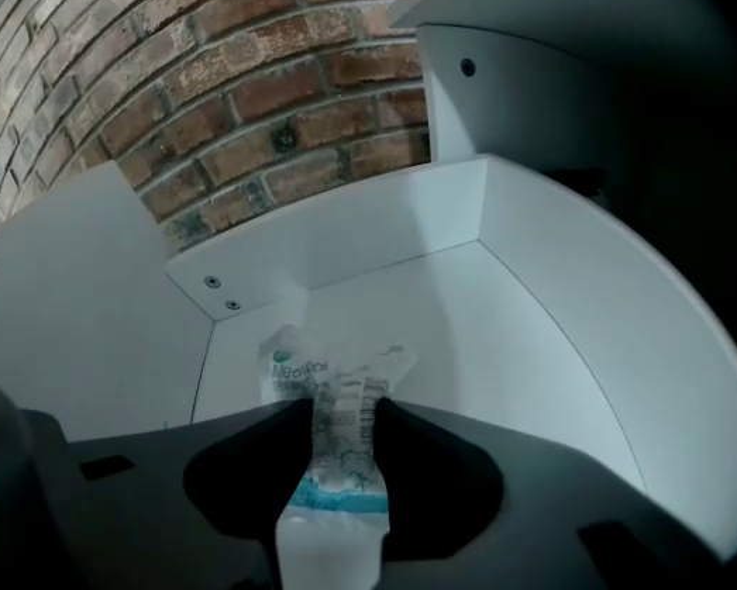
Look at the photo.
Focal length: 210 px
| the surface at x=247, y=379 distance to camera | 14 centimeters |
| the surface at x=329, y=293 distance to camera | 19 centimeters |
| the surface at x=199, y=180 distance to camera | 21 centimeters |
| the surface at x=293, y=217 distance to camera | 14 centimeters |
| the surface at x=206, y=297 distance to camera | 17 centimeters |
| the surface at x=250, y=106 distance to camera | 18 centimeters |
